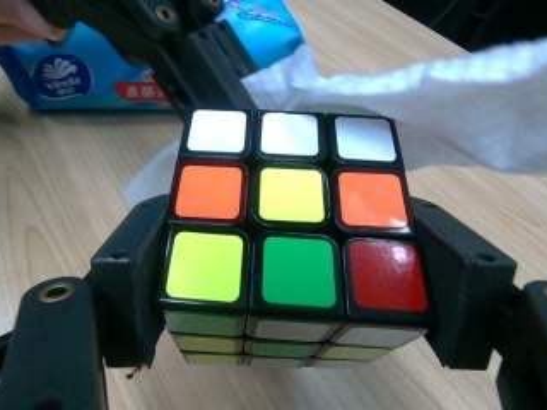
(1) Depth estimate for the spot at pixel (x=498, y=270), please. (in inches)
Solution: 2.5 inches
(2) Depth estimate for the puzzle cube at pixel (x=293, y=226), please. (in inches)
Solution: 2.8 inches
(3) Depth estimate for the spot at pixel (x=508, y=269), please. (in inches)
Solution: 2.6 inches
